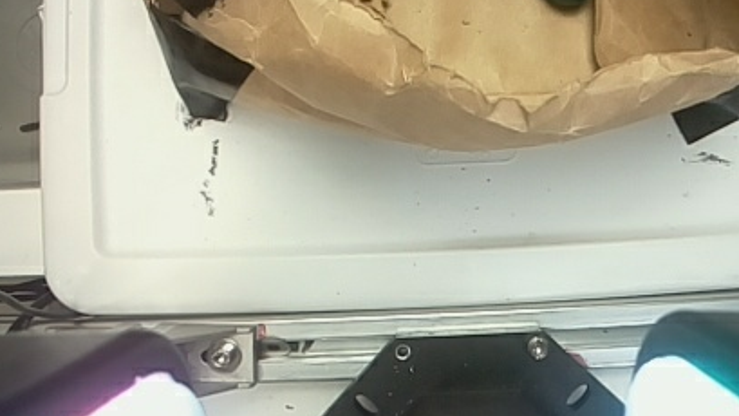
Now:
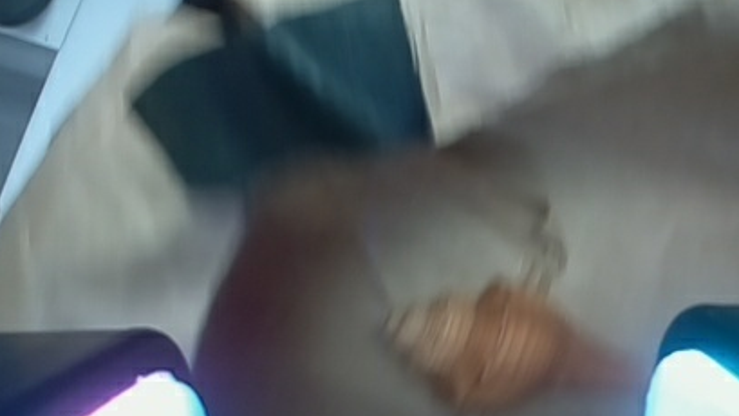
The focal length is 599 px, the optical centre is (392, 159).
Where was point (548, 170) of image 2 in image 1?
out of view
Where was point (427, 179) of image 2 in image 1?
out of view
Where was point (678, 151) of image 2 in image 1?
out of view
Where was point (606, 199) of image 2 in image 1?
out of view
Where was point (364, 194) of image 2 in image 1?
out of view
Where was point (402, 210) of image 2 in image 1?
out of view
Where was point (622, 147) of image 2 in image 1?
out of view
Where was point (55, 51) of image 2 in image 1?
out of view
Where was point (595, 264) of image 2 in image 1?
out of view
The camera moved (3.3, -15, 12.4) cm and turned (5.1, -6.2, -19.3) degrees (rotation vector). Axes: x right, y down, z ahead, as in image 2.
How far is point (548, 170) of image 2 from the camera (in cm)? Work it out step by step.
Match in image 1: out of view, so can't triangulate
Estimated depth ≈ 17.9 cm
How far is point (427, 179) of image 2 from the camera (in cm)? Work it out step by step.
Match in image 1: out of view, so can't triangulate
Estimated depth ≈ 18.2 cm
